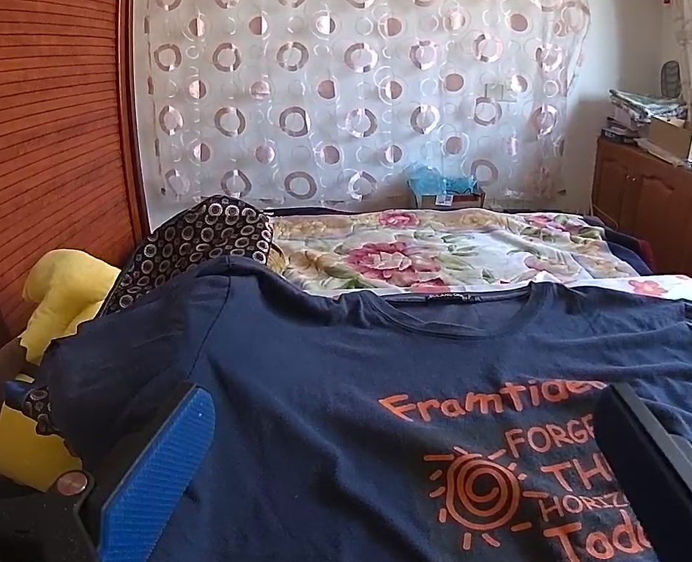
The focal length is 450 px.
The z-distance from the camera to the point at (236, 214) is 0.49 m.
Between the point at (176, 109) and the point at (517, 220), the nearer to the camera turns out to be the point at (517, 220).
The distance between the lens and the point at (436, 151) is 2.09 m.
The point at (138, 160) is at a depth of 1.27 m.
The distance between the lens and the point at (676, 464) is 0.06 m.
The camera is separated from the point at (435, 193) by 2.00 m.
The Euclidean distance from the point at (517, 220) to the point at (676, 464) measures 1.54 m.
